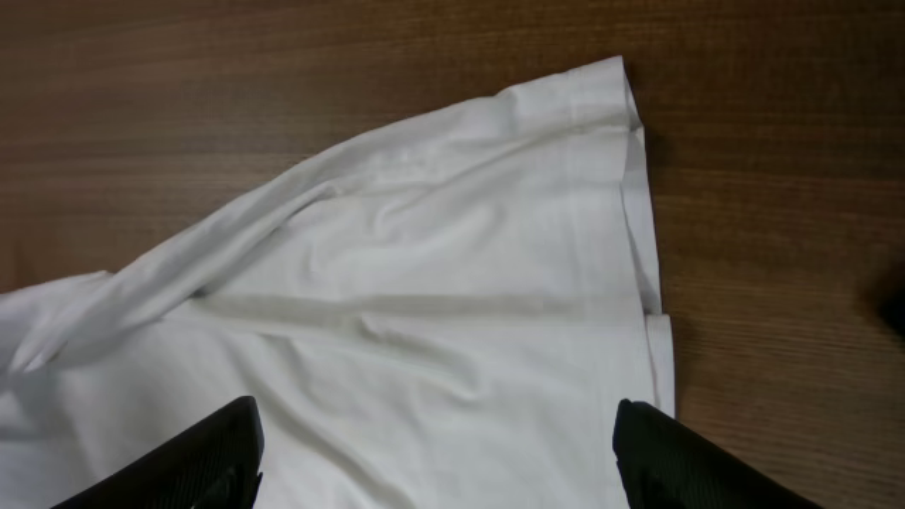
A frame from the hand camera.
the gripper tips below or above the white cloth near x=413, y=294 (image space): below
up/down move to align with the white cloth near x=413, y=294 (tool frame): down: 2.1 inches
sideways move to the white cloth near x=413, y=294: left: 0.8 inches
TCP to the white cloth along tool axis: 5.7 inches
